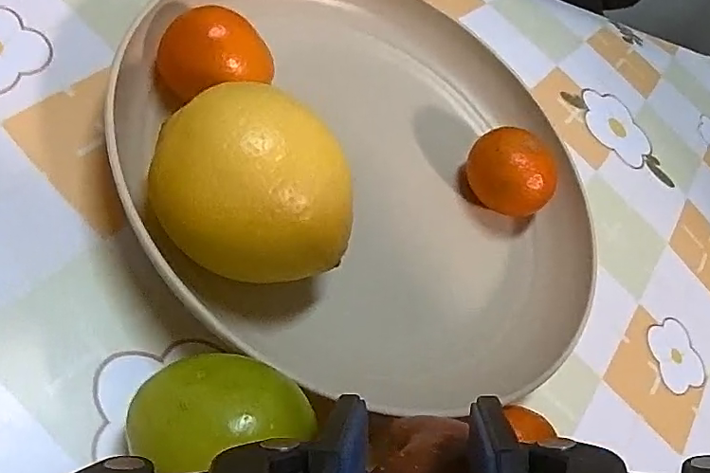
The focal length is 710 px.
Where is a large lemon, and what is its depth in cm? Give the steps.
Position in the image: (249, 185)
Opposite edges: (148, 182), (350, 182)
Span in pixels = 350 − 148 = 202 px
Physical span ≈ 5.7 cm
Depth = focal length × physical span ÷ span in pixels = 710 × 5.7 ÷ 202 = 20.0 cm
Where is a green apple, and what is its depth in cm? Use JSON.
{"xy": [197, 408], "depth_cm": 15.5}
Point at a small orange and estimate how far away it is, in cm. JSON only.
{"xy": [208, 44], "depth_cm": 21.9}
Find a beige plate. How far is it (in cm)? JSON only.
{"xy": [450, 300], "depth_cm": 26.2}
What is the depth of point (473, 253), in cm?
27.9
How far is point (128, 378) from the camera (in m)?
0.188
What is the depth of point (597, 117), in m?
0.391
